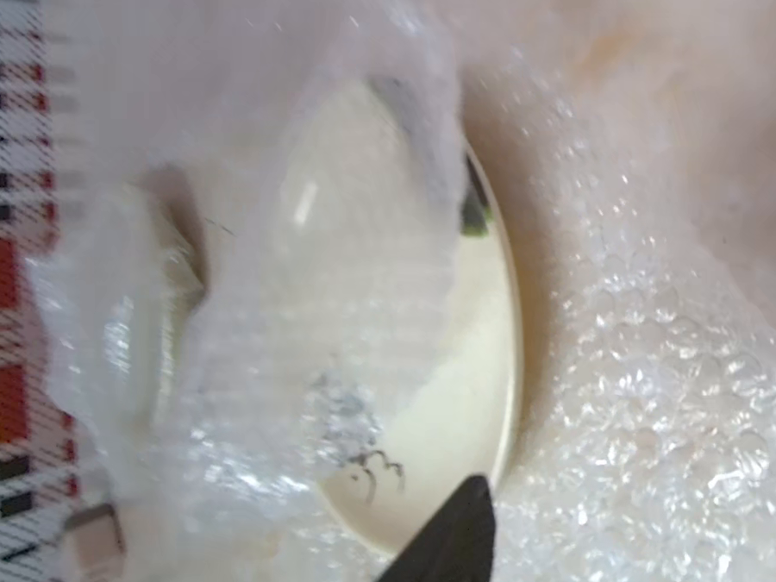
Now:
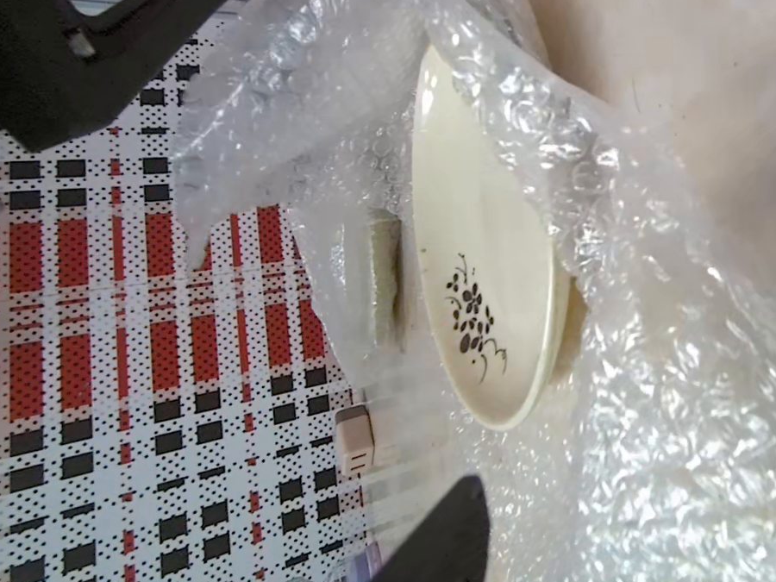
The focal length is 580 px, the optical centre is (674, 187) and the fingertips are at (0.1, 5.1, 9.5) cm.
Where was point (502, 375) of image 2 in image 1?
[398, 493]
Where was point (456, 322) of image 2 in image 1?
[326, 430]
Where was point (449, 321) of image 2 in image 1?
[311, 428]
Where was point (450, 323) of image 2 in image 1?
[314, 431]
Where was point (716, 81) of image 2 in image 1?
[705, 254]
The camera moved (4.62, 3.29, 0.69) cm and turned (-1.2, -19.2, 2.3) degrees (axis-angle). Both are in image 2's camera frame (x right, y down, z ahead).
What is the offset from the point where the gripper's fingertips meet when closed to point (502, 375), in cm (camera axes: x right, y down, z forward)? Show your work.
In image 1: (398, 493)
Lens distortion: small
With the camera's turn undone = (398, 493) rotated by (1.2, 19.2, -2.3) degrees = (623, 458)
Shift in x = 623 - 502 = 121 px
Pixels from centre = 623 - 674 = -51 px
Depth = (focal length · move right - pixels from centre · move ahead) / shift = (580 · 4.62 - (-51) · 0.69) / 121 = (2679.6 - (-35.19)) / 121 = 2714.79 / 121 = 22.4 cm
Right of the camera ≈ -6.7 cm
Down from the camera ≈ 6.8 cm
From the fingertips = (right, down, depth) - fingertips = (-6.7, 6.8, 22.4) - (0.1, 5.1, 9.5) = (-6.8, 1.7, 12.9) cm
Between the fingers? no
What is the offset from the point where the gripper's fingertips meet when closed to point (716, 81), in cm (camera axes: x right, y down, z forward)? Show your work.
In image 1: (705, 254)
Lens distortion: small
With the camera's turn undone = (705, 254) rotated by (1.2, 19.2, -2.3) degrees = (914, 241)
Shift in x = 914 - 716 = 198 px
Pixels from centre = 914 - 674 = 240 px
Depth = (focal length · move right - pixels from centre · move ahead) / shift = (580 · 4.62 - 240 · 0.69) / 198 = (2679.6 - 165.6) / 198 = 2514 / 198 = 12.7 cm
Right of the camera = (x - centre x) · depth / focal length = (716 - 674) · 12.7 / 580 = 0.9 cm
Down from the camera = (y - centre y) · depth / focal length = (81 - 187) · 12.7 / 580 = -2.3 cm
From the fingertips = (right, down, depth) - fingertips = (0.9, -2.3, 12.7) - (0.1, 5.1, 9.5) = (0.8, -7.4, 3.2) cm
Between the fingers? no
